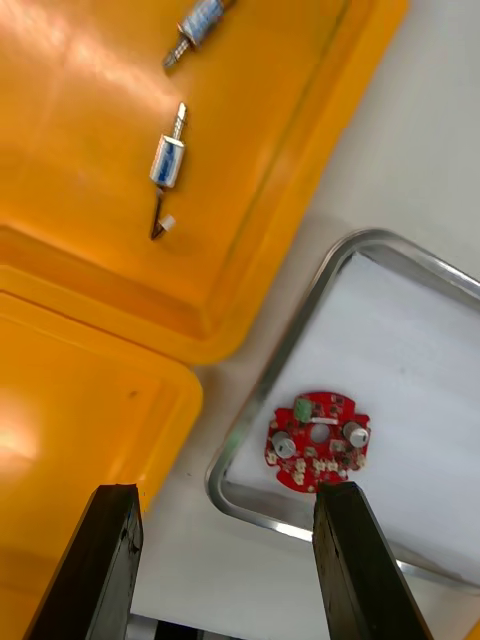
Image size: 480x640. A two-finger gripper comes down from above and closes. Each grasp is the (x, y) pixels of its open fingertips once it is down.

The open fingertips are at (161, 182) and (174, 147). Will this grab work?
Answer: No

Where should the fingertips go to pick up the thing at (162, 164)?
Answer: [[140, 157], [193, 175]]

